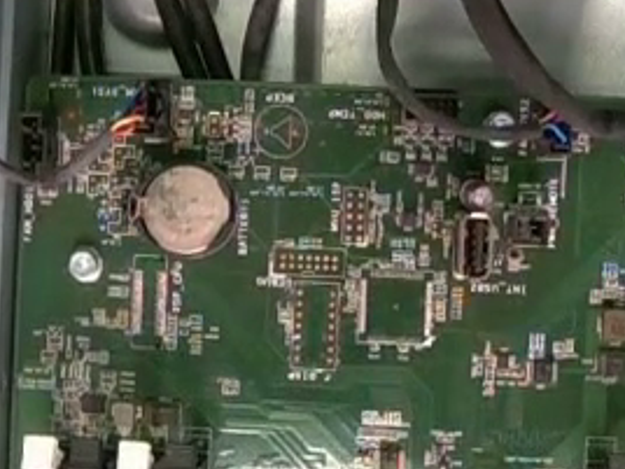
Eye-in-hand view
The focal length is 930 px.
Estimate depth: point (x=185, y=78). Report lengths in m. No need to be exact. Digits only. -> 0.22
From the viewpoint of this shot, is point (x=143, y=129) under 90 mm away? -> no
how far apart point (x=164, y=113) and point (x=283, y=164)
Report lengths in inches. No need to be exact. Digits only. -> 1
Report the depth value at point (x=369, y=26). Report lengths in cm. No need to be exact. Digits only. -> 23
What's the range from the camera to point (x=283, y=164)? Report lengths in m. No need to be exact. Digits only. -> 0.21
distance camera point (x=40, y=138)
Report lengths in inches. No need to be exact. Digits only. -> 8
